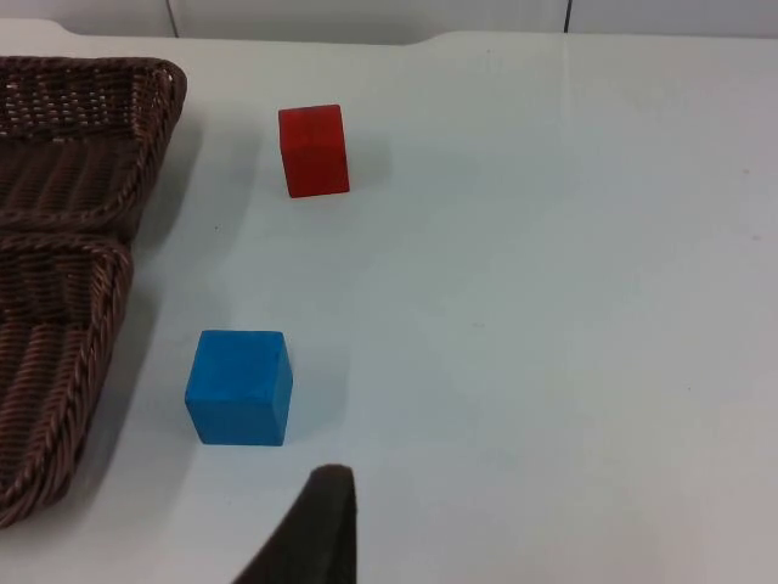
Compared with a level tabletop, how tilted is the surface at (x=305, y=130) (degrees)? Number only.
1
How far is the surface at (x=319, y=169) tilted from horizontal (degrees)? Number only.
88
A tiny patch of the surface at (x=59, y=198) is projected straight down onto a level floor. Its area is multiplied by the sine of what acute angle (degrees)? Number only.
89
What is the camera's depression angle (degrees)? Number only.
48
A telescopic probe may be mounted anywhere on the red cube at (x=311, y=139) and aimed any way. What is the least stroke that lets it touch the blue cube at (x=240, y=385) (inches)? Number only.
6.8
